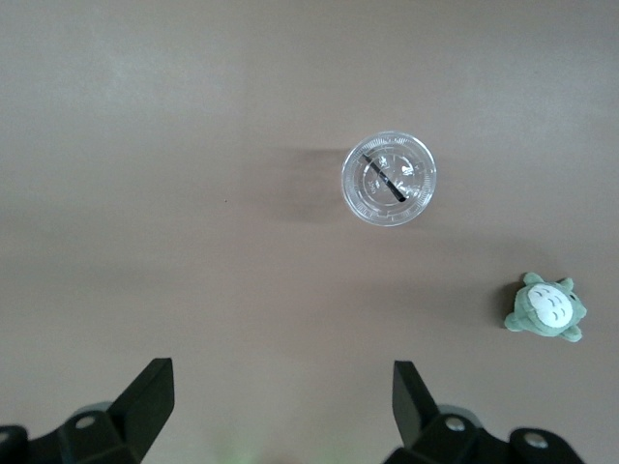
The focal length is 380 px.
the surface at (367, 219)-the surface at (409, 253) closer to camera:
the surface at (367, 219)
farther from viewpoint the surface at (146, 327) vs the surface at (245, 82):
the surface at (146, 327)
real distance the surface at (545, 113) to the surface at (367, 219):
32.3 centimeters
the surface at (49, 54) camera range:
48.3 centimeters
